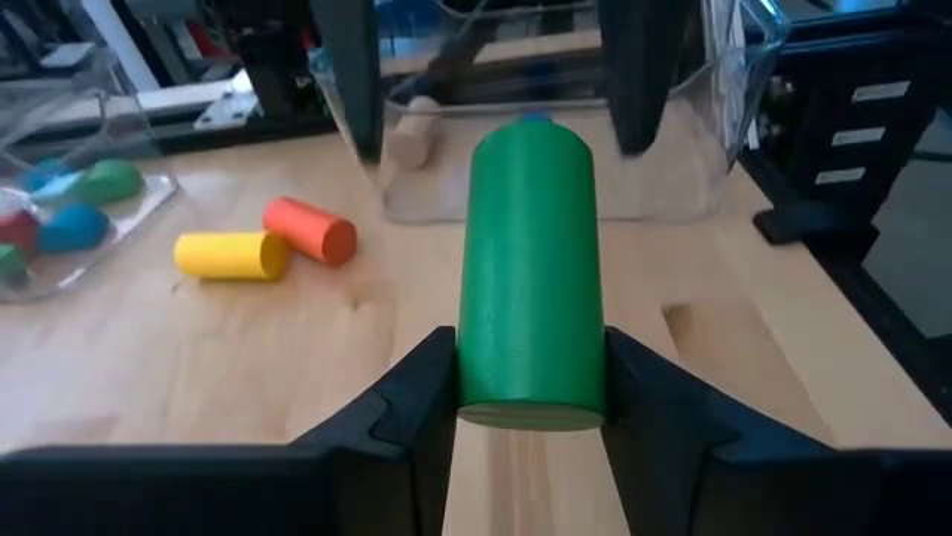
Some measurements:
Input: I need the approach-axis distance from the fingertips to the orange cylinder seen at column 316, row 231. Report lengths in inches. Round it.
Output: 7 in.
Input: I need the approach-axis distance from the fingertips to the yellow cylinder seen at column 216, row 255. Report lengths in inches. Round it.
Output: 7 in.
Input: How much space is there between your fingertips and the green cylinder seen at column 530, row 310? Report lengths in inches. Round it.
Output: 1 in.
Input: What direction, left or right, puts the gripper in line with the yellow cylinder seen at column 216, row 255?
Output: Left.
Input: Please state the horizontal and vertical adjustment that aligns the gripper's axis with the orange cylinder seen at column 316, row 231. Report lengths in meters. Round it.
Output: 0.11 m to the left; 0.02 m down.
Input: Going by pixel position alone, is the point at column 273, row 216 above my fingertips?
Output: Yes.
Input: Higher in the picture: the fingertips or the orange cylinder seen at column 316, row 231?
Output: The orange cylinder seen at column 316, row 231.
